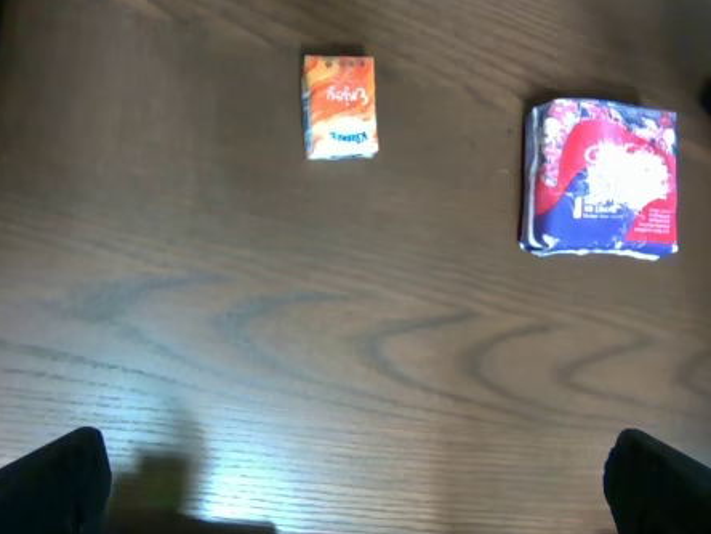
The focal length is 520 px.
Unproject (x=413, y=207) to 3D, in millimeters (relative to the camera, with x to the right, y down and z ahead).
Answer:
(49, -50, 441)

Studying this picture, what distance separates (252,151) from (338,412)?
0.724ft

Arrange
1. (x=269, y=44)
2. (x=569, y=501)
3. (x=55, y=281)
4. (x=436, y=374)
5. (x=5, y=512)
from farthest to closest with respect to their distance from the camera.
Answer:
(x=569, y=501) > (x=436, y=374) > (x=269, y=44) > (x=55, y=281) > (x=5, y=512)

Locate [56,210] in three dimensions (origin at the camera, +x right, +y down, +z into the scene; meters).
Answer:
(-0.215, -0.040, 0.373)

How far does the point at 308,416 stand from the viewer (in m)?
0.42

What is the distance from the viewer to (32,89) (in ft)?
1.21

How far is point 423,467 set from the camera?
44.4 centimetres

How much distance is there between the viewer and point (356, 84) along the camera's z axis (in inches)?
15.43

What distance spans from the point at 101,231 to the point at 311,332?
0.573 feet

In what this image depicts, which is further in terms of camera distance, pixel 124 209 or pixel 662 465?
pixel 124 209

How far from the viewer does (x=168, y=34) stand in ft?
1.28

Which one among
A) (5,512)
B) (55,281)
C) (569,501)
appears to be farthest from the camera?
(569,501)

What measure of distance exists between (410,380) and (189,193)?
23.5 centimetres

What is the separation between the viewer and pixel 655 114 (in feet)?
1.44

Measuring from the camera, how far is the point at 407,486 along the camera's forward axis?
1.446 feet

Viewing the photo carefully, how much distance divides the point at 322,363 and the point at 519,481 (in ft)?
0.71

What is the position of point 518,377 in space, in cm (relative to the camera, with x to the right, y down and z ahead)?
(14.6, 10.0, 46.7)

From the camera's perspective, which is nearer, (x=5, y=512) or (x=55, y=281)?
(x=5, y=512)

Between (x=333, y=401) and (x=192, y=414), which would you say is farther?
(x=333, y=401)

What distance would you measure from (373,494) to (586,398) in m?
0.22

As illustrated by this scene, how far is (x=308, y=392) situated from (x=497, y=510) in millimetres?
207

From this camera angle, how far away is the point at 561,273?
478 mm

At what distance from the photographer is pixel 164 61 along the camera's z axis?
15.38 inches
